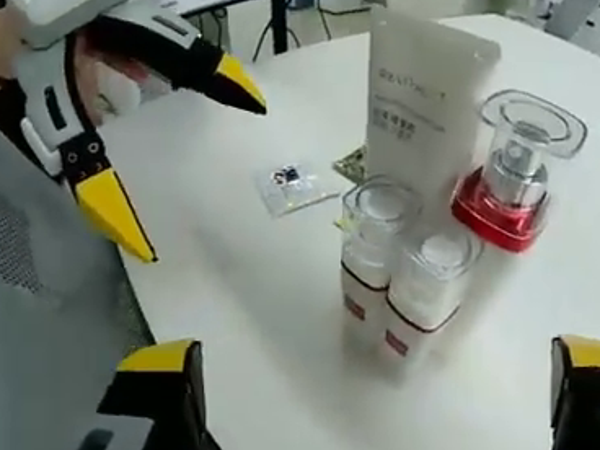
Input: distance from camera to the small packet at (x=294, y=186)? A rough figure will do.
Output: 327 millimeters
Input: I want to know how far the tube at (x=421, y=118) is from the small packet at (x=294, y=186). A rough figure will do.
Output: 210 millimeters
Input: What is the depth separation between pixel (x=150, y=191) and pixel (x=480, y=5), the farther of the two? A rough figure will do.
Output: 1638 millimeters
Input: Depth reading at the tube at (x=421, y=118)? A rough figure will do.
Output: 124 millimeters
Input: Distance, pixel (x=139, y=364) to pixel (x=480, y=5)? A rough figure will do.
Output: 2899 millimeters
Input: Find the distance between pixel (x=556, y=326) and the camera. A rough figure will do.
Output: 196 millimeters
Input: how far past pixel (x=139, y=364) is pixel (x=370, y=240), depth-wise
A rough figure will do.
Output: 40 millimeters
Input: camera to pixel (x=437, y=294) longer than camera to pixel (x=489, y=418)?
Output: no
